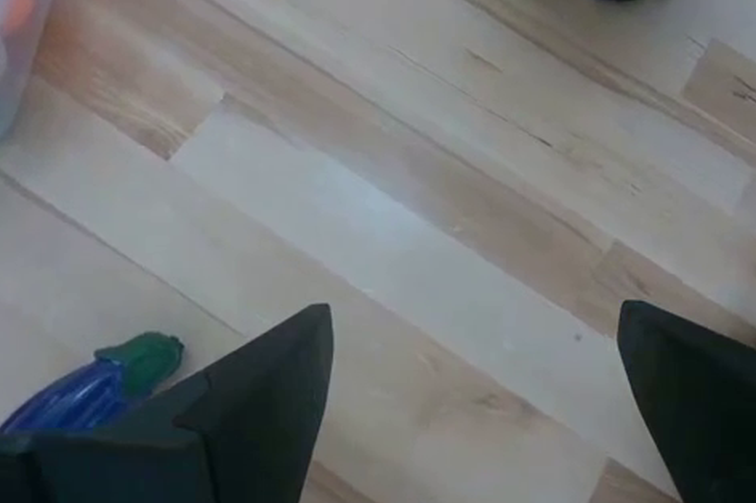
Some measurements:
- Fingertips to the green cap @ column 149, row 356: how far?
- 15.2 cm.
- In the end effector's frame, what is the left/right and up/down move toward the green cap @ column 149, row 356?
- 11.8 cm to the left / 5.9 cm down.
